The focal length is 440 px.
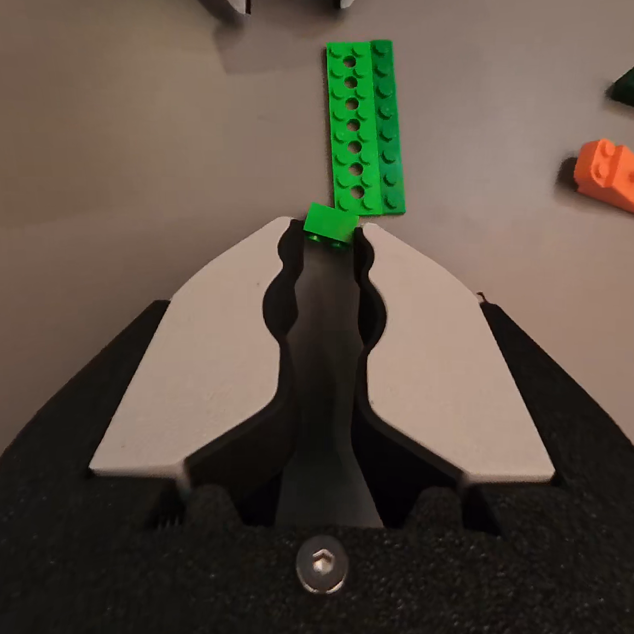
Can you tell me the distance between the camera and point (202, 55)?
0.148 m

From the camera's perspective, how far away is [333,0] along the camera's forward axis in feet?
0.473

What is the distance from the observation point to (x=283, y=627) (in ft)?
0.162

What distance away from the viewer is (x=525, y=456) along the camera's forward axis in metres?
0.068

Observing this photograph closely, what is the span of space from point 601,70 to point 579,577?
0.564ft

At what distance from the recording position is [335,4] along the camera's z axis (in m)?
0.144

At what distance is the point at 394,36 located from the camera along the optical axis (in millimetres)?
149

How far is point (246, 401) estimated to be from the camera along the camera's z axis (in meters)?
0.075

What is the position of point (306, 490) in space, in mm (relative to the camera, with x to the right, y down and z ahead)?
(-3, 51, 144)

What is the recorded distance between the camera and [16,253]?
0.474 ft

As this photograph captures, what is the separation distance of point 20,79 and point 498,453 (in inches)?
7.24

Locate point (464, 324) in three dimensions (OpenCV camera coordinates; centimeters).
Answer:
(3.0, 0.1, 8.9)

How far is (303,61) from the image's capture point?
0.487 ft

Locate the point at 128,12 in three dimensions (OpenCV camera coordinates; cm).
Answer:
(-6.8, -11.1, 14.8)
